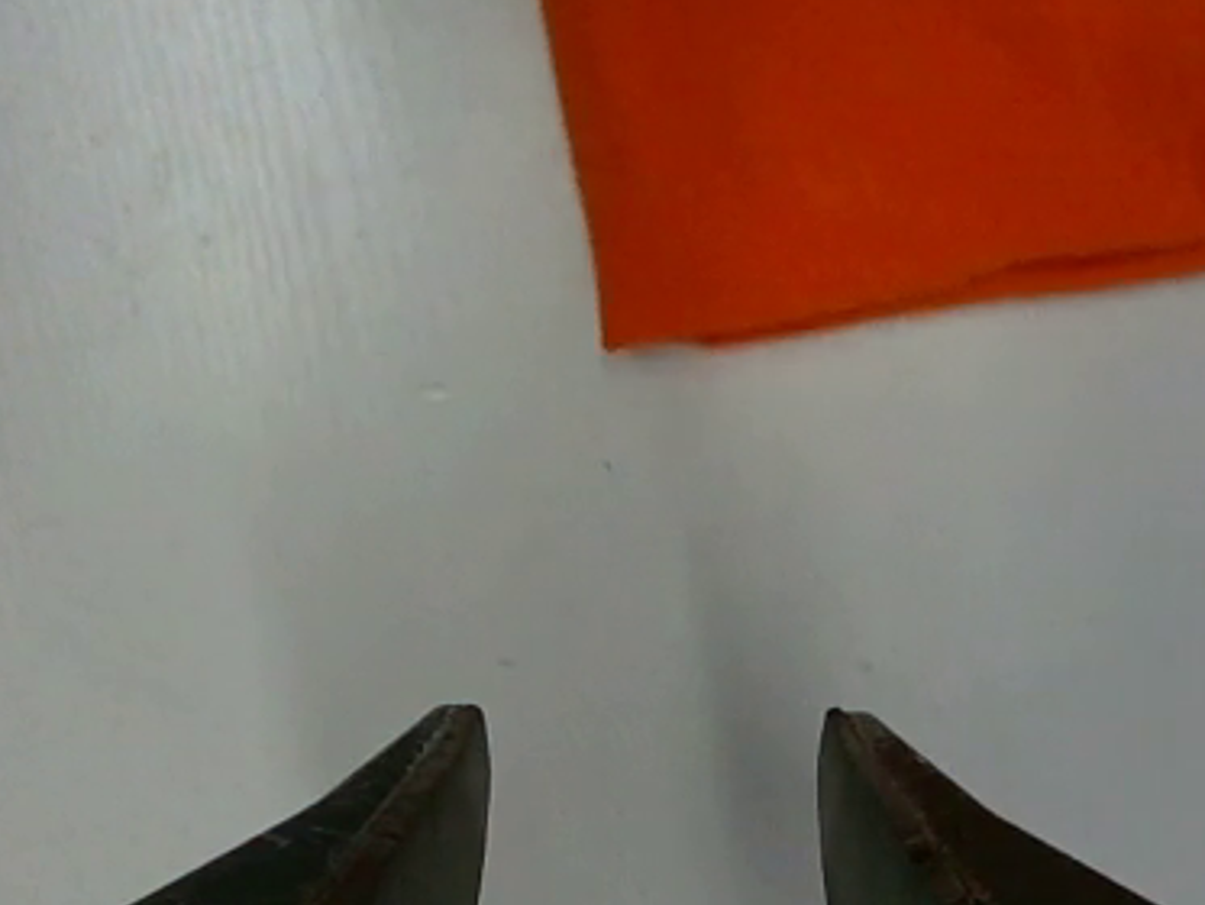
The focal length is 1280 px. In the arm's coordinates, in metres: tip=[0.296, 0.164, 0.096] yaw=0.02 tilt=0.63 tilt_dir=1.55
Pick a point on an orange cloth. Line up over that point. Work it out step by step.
Orange cloth: pixel (906, 46)
Spot straight below the gripper: (638, 556)
Error right in the image: about 0.047 m
Error up in the image: about 0.089 m
Image right, in the arm's axes = (cos(yaw), sin(yaw)) = (cos(0.02), sin(0.02)) = (1.000, 0.020)
Image up, in the arm's axes = (-sin(yaw), cos(yaw)) = (-0.020, 1.000)
Move = error right * image right + error up * image up = 0.047 * (1.000, 0.020) + 0.089 * (-0.020, 1.000) = (0.045, 0.090) m
New position = tip + move = (0.296, 0.164) + (0.045, 0.090) = (0.341, 0.254) m
Distance to move = sqrt(0.045^2 + 0.090^2) = 0.101 m
Lined up already (within 0.02 m)? 0.101 >= 0.02, so no
